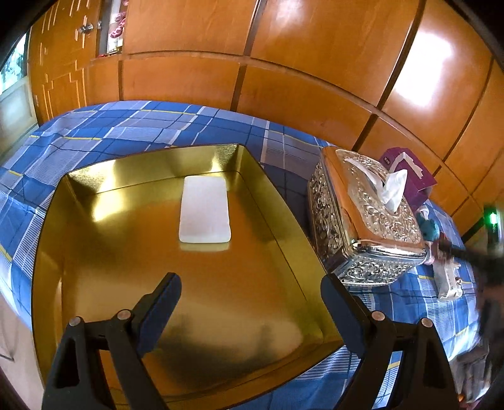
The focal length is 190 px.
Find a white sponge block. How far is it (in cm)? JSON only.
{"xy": [203, 209], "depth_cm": 22.0}
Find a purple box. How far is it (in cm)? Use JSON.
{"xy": [413, 188], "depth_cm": 21.1}
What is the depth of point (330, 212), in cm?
19.2
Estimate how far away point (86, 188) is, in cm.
20.1
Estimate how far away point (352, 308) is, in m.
0.07
